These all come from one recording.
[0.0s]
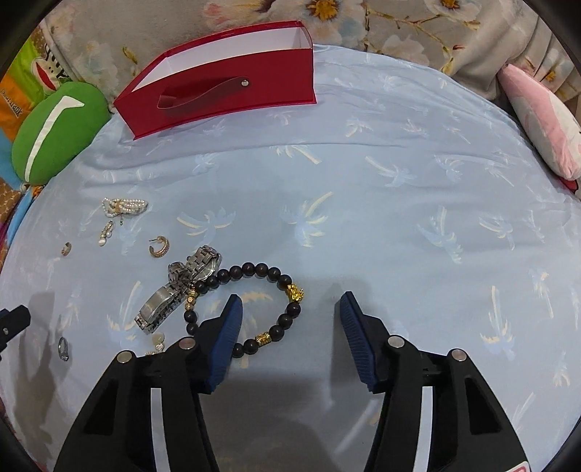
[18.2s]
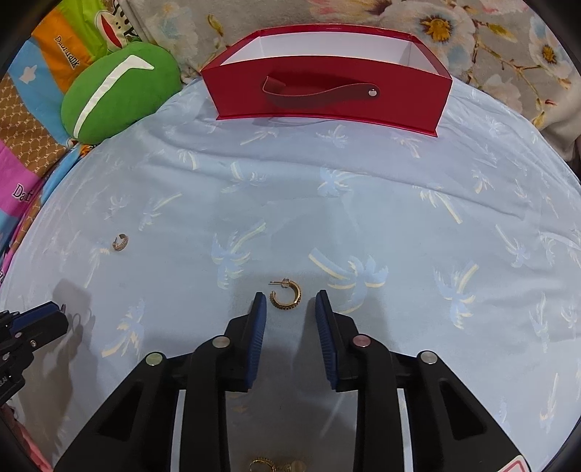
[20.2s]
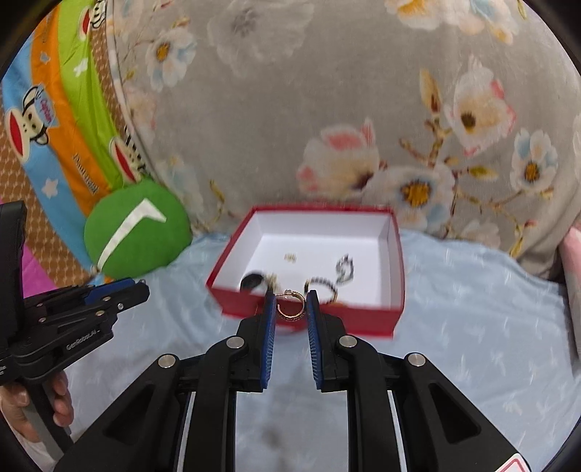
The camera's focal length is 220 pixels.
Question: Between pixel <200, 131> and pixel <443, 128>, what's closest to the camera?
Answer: pixel <443, 128>

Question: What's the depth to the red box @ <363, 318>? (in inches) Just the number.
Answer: 12.1

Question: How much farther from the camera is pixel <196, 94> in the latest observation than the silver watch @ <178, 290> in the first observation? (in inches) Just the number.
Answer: 9.8

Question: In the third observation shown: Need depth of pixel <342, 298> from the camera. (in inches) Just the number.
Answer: 16.0

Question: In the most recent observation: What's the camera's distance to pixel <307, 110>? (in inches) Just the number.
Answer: 14.2

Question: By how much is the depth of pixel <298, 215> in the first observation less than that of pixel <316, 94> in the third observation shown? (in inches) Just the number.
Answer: 6.8

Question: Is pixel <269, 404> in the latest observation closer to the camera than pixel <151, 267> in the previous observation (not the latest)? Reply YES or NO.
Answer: NO

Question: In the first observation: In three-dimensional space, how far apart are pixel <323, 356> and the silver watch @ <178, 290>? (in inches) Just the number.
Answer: 3.8

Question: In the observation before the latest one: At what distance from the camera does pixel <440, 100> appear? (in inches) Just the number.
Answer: 7.2

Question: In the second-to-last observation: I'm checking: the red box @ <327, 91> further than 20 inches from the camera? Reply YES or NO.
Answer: NO

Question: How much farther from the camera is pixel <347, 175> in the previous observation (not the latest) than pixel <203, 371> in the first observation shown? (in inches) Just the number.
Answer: 4.9

